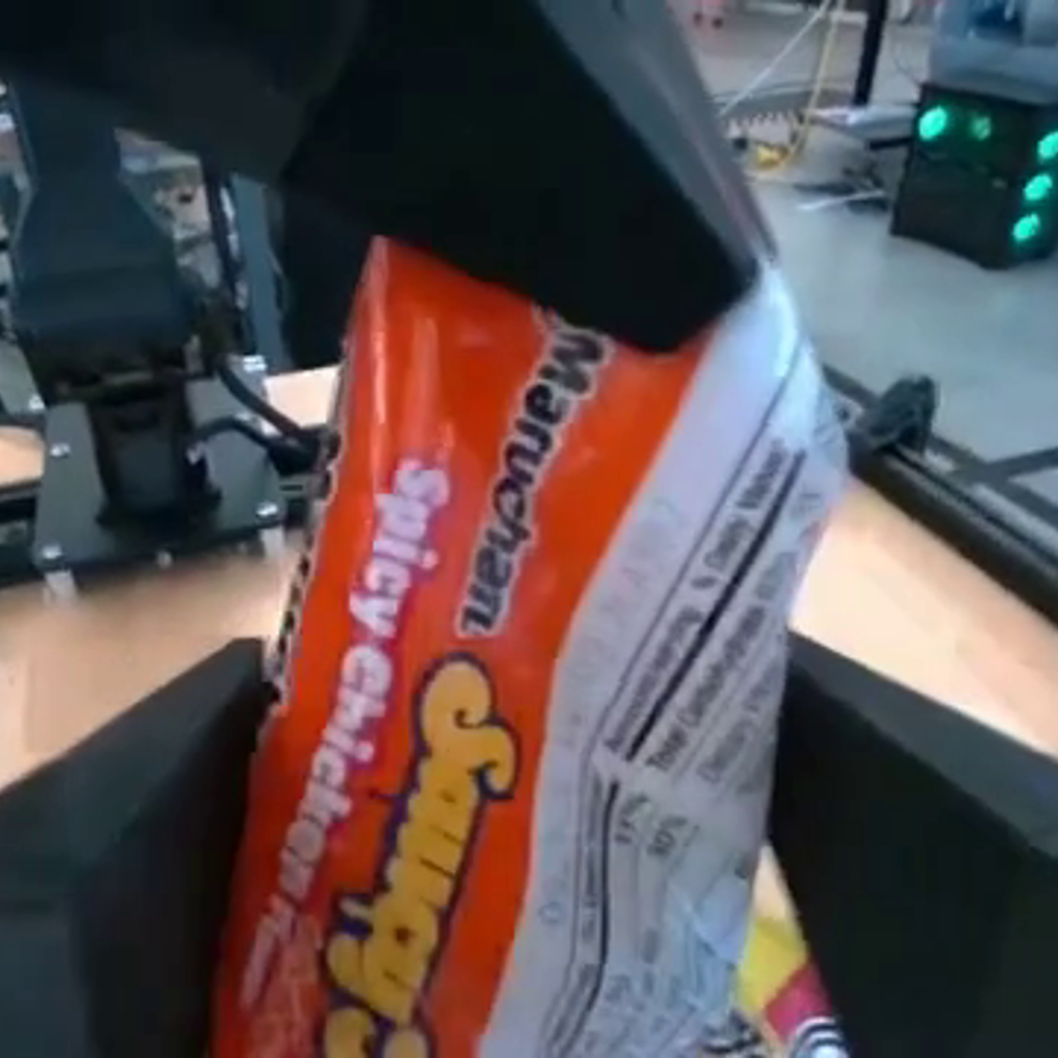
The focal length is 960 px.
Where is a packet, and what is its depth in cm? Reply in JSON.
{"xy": [583, 489], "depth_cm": 8.2}
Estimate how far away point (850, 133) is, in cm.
391.3
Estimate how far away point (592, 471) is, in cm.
8.2
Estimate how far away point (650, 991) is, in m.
0.09
